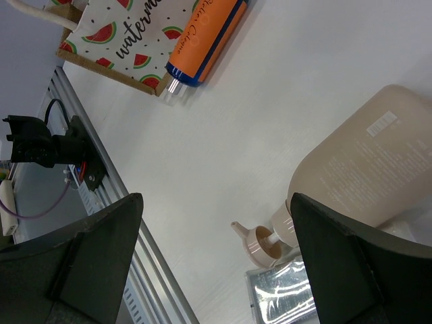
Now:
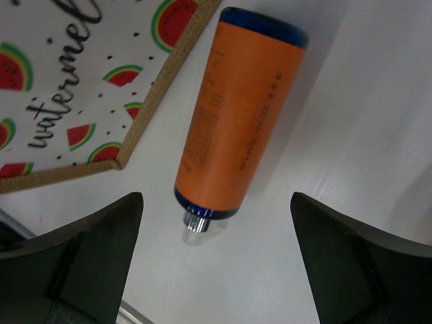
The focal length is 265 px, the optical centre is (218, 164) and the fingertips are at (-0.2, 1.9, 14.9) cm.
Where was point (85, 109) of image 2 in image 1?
[148, 45]
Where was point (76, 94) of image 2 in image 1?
[146, 29]
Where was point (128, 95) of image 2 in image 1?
[173, 47]
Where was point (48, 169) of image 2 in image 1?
[119, 72]
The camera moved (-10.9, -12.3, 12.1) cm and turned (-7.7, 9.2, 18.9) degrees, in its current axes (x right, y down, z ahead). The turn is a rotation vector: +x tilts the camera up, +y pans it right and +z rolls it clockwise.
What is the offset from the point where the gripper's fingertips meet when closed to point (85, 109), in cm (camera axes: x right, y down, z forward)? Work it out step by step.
Match in image 1: (148, 45)
Lens distortion: small
With the camera's turn undone = (148, 45) rotated by (7.7, -9.2, -18.9) degrees = (46, 31)
Disparity in y = 31 - 109 = -78 px
Pixels from centre = 31 - 164 = -133 px
Depth = (focal length · move down - pixels from centre · move ahead) / disparity = (265 · (-12.3) - (-133) · 12.1) / (-78) = (-3259.5 - (-1609.3)) / (-78) = -1650.2 / (-78) = 21.2 cm
Right of the camera ≈ -10.8 cm
Down from the camera ≈ -4.5 cm
Offset = (right, down, depth) - fingertips = (-10.8, -4.5, 21.2) - (-0.2, 1.9, 14.9) = (-10.6, -6.4, 6.3) cm
If I closed now, would that point be between the fingertips? no
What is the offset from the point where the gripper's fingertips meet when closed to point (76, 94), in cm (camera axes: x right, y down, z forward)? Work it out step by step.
Match in image 1: (146, 29)
Lens distortion: small
With the camera's turn undone = (146, 29) rotated by (7.7, -9.2, -18.9) degrees = (36, 13)
Disparity in y = 13 - 94 = -81 px
Pixels from centre = 13 - 164 = -151 px
Depth = (focal length · move down - pixels from centre · move ahead) / disparity = (265 · (-12.3) - (-151) · 12.1) / (-81) = (-3259.5 - (-1827.1)) / (-81) = -1432.4 / (-81) = 17.7 cm
Right of the camera ≈ -9.6 cm
Down from the camera ≈ -4.8 cm
Offset = (right, down, depth) - fingertips = (-9.6, -4.8, 17.7) - (-0.2, 1.9, 14.9) = (-9.4, -6.7, 2.8) cm
If I closed now, would that point be between the fingertips? no
